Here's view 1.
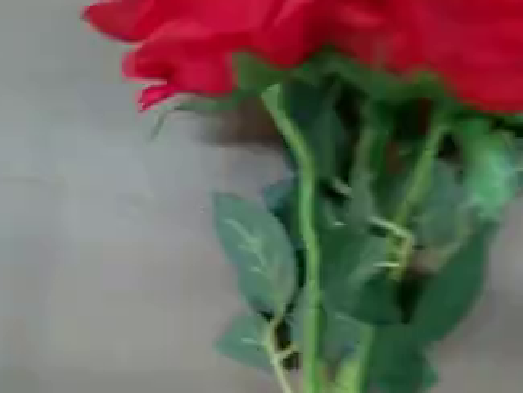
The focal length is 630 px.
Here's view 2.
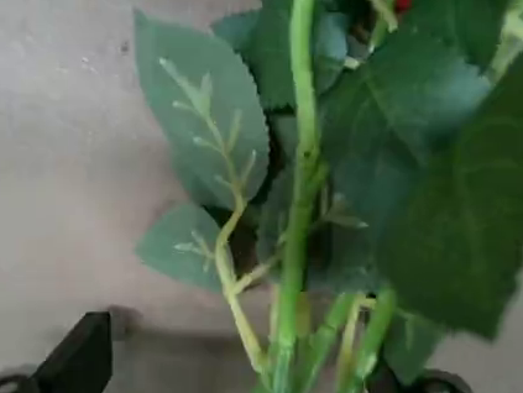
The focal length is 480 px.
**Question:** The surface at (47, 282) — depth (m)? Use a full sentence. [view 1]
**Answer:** The camera is separated from the surface at (47, 282) by 0.30 m.

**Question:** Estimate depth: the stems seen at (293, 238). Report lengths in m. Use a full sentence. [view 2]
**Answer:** From where the picture was taken, the stems seen at (293, 238) is about 0.11 m away.

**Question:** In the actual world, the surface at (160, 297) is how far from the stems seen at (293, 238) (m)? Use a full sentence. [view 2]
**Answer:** The surface at (160, 297) and the stems seen at (293, 238) sit about 0.06 m from each other.

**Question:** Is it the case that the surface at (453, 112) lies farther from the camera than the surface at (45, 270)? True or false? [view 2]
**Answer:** false

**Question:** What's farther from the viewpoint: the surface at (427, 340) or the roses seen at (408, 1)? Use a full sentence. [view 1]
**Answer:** Comparing how far the surface at (427, 340) and the roses seen at (408, 1) are from the camera, the farther is the surface at (427, 340).

